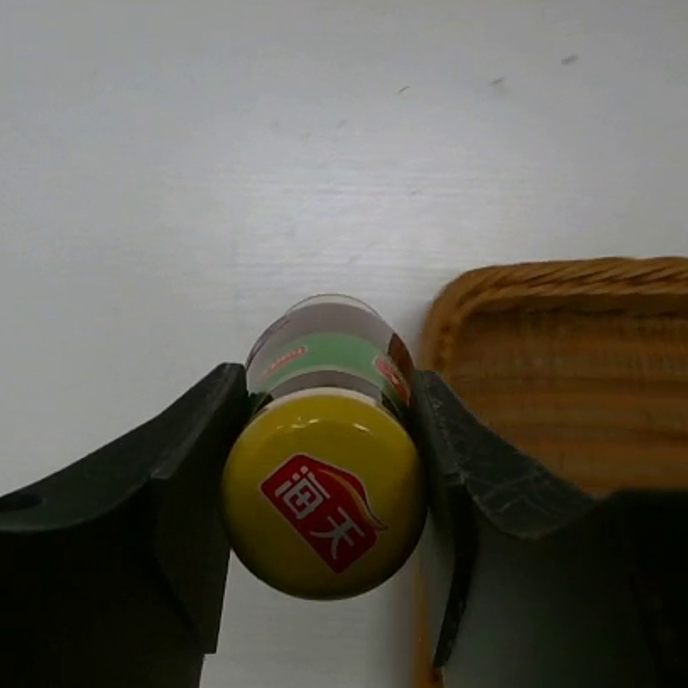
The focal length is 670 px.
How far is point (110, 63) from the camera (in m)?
0.362
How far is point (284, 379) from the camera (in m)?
0.122
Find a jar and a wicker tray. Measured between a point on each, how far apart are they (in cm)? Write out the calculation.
Jar: pixel (322, 475), depth ≈ 10.1 cm
Wicker tray: pixel (663, 371), depth ≈ 34.9 cm
Offset across the image ≈ 16.9 cm
Depth offset = 34.9 − 10.1 = 24.8 cm
Distance = √(offset across the image² + depth offset²) = √(16.9² + 24.8²) = 30.0 cm
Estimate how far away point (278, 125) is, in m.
0.362
